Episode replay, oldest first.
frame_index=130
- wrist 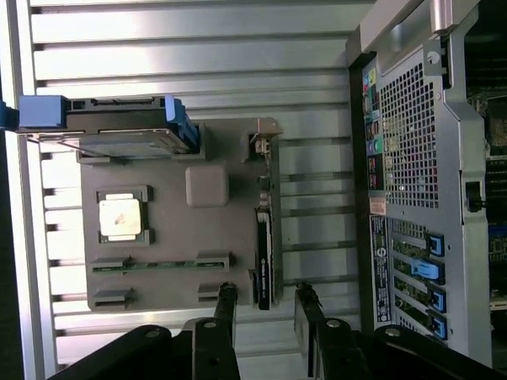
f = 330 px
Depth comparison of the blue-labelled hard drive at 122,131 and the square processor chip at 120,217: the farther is the square processor chip.
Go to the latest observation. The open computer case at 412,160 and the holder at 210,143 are 0.203 meters apart.
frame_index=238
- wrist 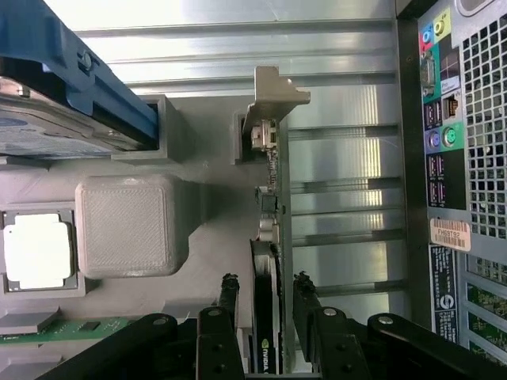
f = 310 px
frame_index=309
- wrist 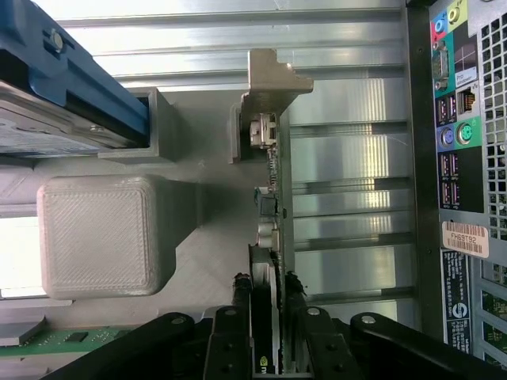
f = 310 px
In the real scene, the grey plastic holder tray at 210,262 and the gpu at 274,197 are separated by 0.086 meters, point to point.
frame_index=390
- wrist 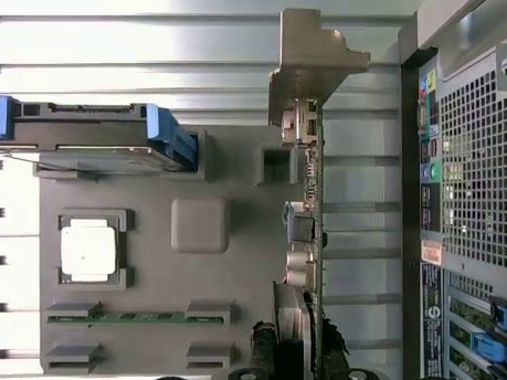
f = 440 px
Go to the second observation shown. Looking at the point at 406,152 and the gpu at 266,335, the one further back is the point at 406,152.
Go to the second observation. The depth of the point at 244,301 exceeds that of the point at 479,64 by 0.060 meters.
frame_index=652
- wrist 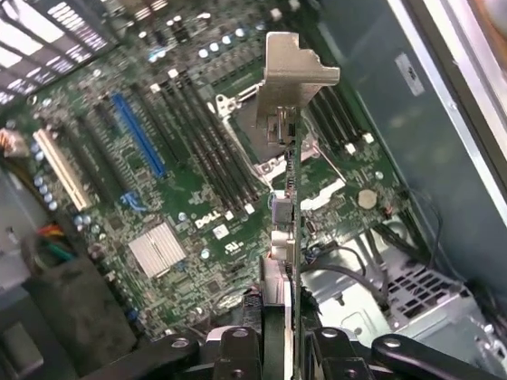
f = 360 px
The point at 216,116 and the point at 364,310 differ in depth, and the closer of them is the point at 364,310.
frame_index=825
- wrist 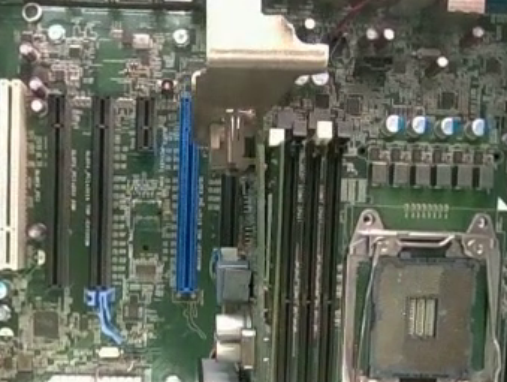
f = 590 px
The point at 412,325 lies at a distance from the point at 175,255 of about 0.120 meters.
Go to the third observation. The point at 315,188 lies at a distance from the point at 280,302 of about 0.104 meters.
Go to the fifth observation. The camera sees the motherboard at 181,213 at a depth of 0.361 meters.
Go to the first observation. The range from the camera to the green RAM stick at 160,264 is 0.352 meters.
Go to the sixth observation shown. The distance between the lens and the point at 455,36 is 0.301 meters.
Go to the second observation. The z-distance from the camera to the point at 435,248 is 0.220 meters.
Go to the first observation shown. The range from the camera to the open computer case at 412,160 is 0.274 meters.
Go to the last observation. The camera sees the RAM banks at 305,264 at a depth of 0.283 meters.
